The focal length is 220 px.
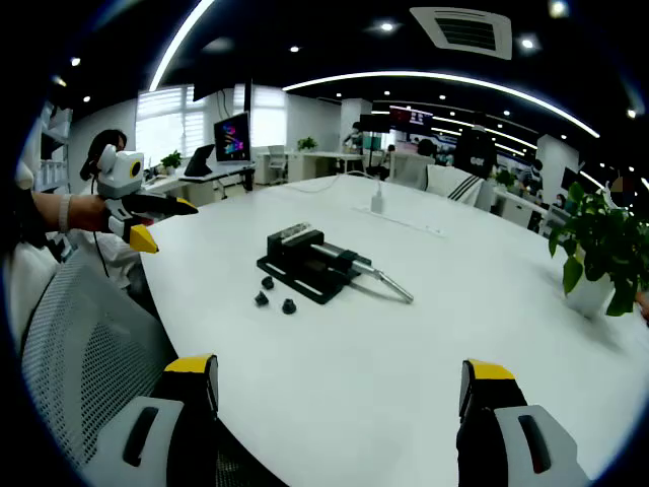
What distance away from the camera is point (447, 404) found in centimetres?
15.3

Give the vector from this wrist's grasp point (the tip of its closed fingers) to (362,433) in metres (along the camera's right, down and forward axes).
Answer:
(0.019, 0.085, 0.010)

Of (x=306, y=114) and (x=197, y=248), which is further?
(x=306, y=114)

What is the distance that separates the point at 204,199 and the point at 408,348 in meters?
3.157

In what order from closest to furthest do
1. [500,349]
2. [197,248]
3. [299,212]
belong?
[500,349], [197,248], [299,212]

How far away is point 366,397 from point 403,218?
53.7 cm

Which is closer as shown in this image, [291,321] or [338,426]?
[338,426]

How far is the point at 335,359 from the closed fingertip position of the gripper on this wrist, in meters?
0.090

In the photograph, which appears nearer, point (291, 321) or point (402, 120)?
point (291, 321)

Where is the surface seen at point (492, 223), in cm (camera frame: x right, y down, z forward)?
(64.3, -14.4, 70.0)

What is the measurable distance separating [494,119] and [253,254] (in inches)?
233.04

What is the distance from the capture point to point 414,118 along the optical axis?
2.457 metres

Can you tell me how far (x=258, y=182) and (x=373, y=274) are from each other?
4.651m

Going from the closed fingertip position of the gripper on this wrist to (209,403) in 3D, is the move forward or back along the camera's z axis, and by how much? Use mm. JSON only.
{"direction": "back", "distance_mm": 65}

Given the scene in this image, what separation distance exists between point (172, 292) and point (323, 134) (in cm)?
611.7

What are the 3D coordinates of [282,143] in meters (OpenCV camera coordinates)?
(-1.250, -2.750, 4.485)

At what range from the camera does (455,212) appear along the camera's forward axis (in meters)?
0.757

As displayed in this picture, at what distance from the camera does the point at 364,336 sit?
23.5cm

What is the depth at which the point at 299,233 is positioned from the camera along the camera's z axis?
350 mm

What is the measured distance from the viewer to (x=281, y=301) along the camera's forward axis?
0.911 ft

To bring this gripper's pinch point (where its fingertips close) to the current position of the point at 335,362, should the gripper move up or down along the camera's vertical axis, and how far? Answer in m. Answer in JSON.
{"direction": "down", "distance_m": 0.044}

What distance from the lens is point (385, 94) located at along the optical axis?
4312 mm

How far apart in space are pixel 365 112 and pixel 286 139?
2311mm

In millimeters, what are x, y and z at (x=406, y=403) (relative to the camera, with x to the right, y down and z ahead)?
(67, 135, 161)

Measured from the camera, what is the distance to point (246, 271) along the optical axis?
1.090 ft

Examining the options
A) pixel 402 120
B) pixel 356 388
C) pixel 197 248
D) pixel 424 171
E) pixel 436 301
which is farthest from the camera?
pixel 402 120

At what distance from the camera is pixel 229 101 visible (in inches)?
124.71
